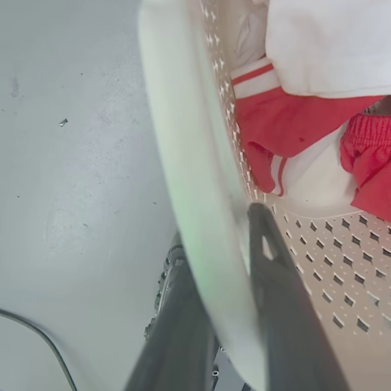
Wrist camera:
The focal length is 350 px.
### Straight-line distance, the point at <30, 288> to the point at <387, 88> in cm?
48.5

### What's the depth to the point at <99, 58> in cm?
37.8

### The point at <323, 195> is how far from the camera in cm?
28.0

### Please give distance of the point at <36, 53> from the point at <68, 82>. Report lengths in cm.
4.0

### Identify the one closer to the camera: the point at <6, 5> or the point at <30, 288>.
point at <6, 5>

